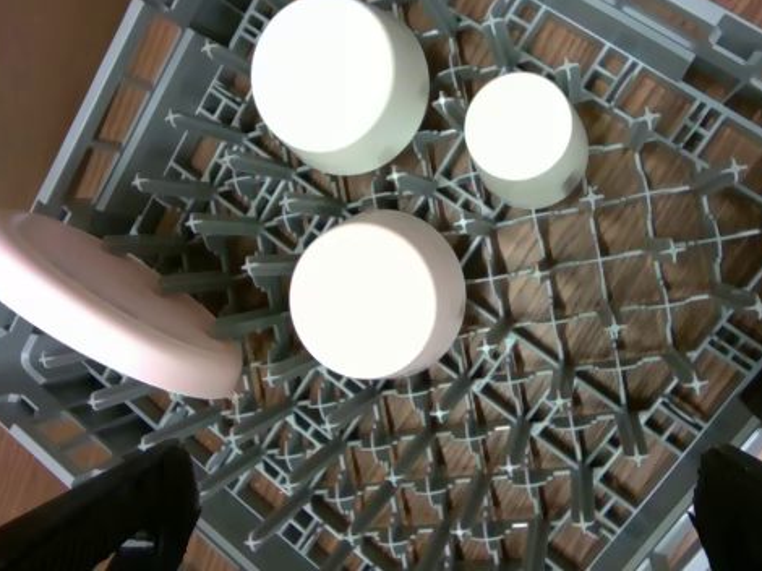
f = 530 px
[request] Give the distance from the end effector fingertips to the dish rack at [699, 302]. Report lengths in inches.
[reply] 12.7
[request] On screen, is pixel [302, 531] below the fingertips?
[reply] yes
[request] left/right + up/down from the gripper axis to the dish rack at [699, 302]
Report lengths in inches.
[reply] 6.9 to the right, then 3.8 down
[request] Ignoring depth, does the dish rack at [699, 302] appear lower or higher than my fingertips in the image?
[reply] higher
